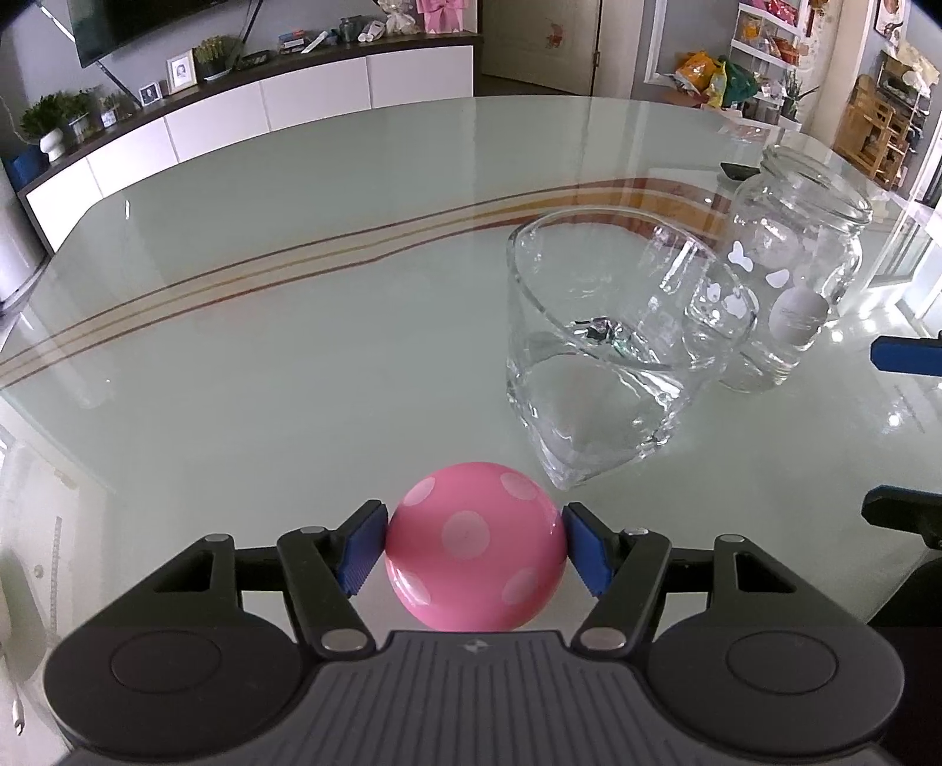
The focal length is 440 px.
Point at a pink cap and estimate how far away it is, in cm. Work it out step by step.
Location: (476, 538)
Edge pixels: (385, 547), (566, 547)
Apparent size = 566 - 385 = 181 px
Real size ≈ 5.3 cm
Depth = focal length * real size / apparent size = 440 * 5.3 / 181 = 12.9 cm
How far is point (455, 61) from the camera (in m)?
1.164
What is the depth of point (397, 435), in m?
0.202
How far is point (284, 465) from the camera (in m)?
0.192
